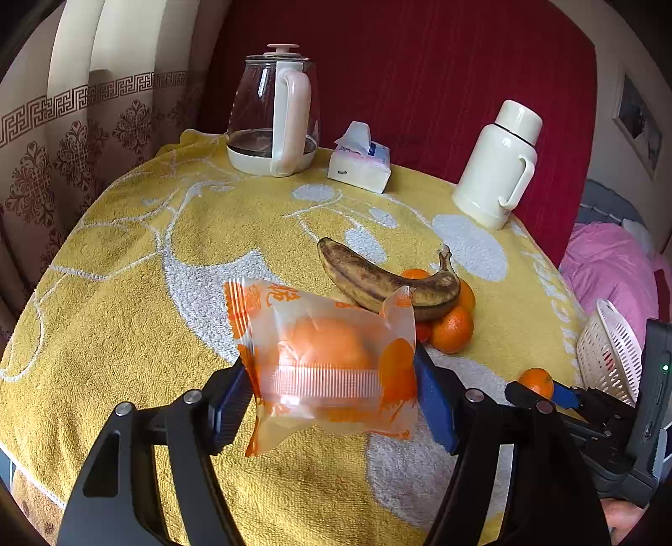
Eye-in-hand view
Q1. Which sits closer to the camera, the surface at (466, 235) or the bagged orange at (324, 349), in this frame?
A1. The bagged orange at (324, 349), it seems.

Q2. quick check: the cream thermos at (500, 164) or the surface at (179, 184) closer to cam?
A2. The nearer one is the surface at (179, 184).

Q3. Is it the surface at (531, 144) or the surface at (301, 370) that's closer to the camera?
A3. Closer: the surface at (301, 370)

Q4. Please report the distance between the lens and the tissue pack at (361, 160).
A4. 35.8 centimeters.

